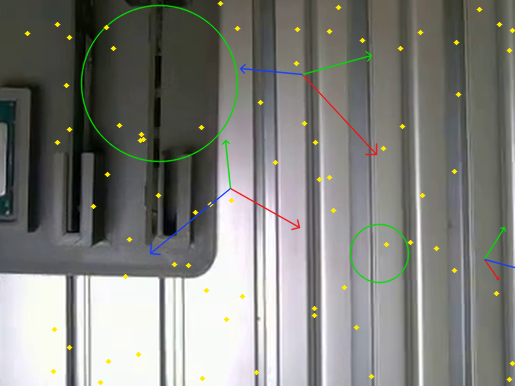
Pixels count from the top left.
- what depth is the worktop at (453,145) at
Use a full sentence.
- The range from the camera to the worktop at (453,145) is 0.249 m.
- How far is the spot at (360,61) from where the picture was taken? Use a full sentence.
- Along the camera's viewing axis, the spot at (360,61) is 0.244 m out.
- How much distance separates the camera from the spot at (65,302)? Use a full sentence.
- Looking through the camera, the spot at (65,302) is about 0.241 m away.
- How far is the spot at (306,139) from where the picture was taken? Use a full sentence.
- The depth of the spot at (306,139) is 0.244 m.
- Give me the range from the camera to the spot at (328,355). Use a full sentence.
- Relative to the camera, the spot at (328,355) sits at a depth of 0.249 m.
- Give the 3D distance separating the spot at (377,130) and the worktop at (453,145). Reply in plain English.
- Straight-line distance, the spot at (377,130) to the worktop at (453,145): 0.033 m.
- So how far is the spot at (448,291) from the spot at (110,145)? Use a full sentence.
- As the crow flies, the spot at (448,291) to the spot at (110,145) is 0.152 m.
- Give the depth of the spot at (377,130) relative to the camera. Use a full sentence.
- The distance from the camera to the spot at (377,130) is 0.245 m.
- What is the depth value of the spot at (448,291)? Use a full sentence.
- Measured from the camera, the spot at (448,291) is 0.251 m away.
